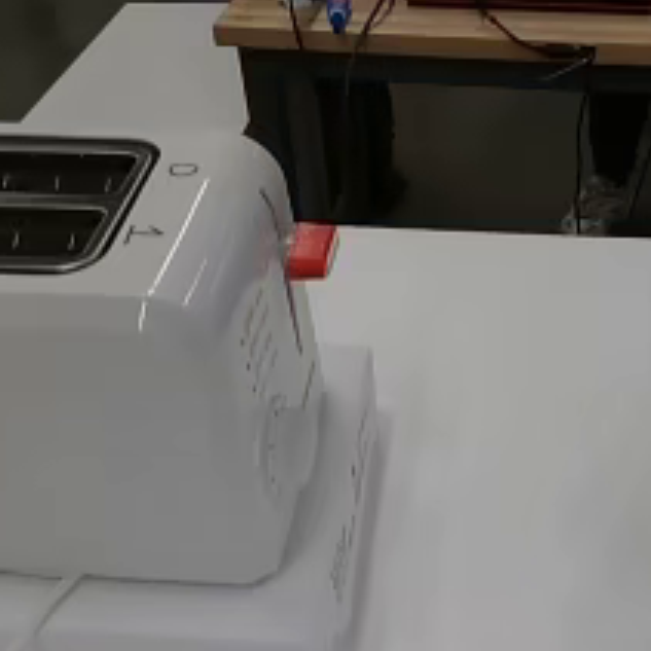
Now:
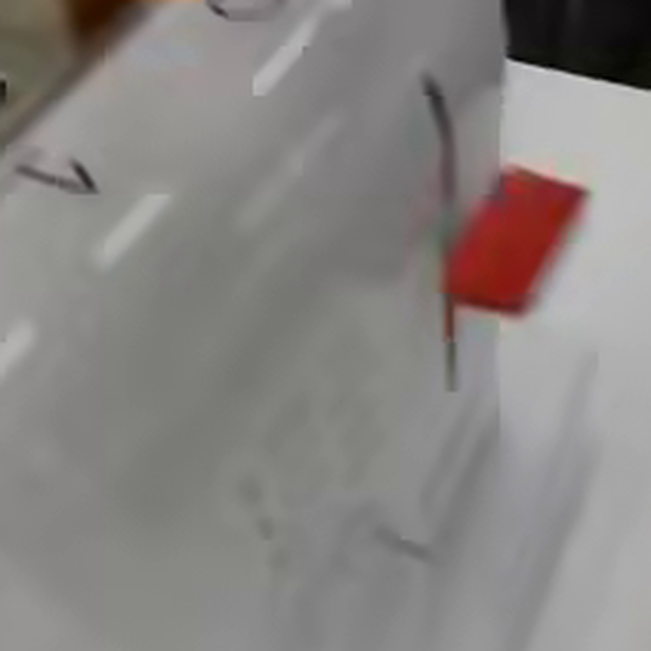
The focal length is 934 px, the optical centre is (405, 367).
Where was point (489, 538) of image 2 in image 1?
[345, 456]
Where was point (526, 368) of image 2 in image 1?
[346, 372]
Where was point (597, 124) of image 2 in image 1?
[358, 257]
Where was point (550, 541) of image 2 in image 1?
[381, 473]
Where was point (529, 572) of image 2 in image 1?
[373, 491]
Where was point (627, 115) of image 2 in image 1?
[376, 249]
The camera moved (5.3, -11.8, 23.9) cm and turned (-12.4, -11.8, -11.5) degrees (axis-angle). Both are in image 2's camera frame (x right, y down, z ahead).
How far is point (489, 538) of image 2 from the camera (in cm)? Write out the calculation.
Same point in image 1: (345, 456)
Lens distortion: small
Corrected for the turn = (345, 456) rotated by (12.4, 11.8, 11.5) degrees = (542, 259)
Shift in y = 259 - 538 = -279 px
Pixels from centre = 259 - 367 = -108 px
Depth = (focal length * move down - pixels from centre * move ahead) / shift = (934 * (-11.8) - (-108) * 23.9) / (-279) = (-11021.2 - (-2581.2)) / (-279) = -8440 / (-279) = 30.3 cm
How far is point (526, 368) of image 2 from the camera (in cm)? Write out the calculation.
Same point in image 1: (346, 372)
Lens distortion: small
Corrected for the turn = (346, 372) rotated by (12.4, 11.8, 11.5) degrees = (561, 174)
Shift in y = 174 - 368 = -194 px
Pixels from centre = 174 - 367 = -193 px
Depth = (focal length * move down - pixels from centre * move ahead) / shift = (934 * (-11.8) - (-193) * 23.9) / (-194) = (-11021.2 - (-4612.7)) / (-194) = -6408.5 / (-194) = 33.0 cm
